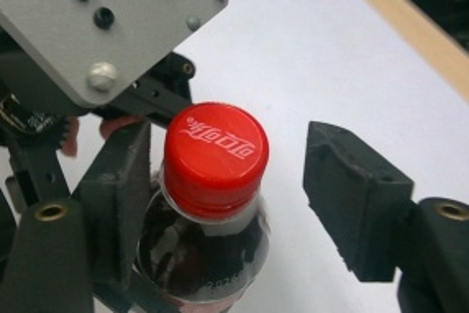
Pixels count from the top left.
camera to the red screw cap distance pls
Its depth is about 0.086 meters.

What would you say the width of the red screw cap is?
I'd estimate 0.025 meters.

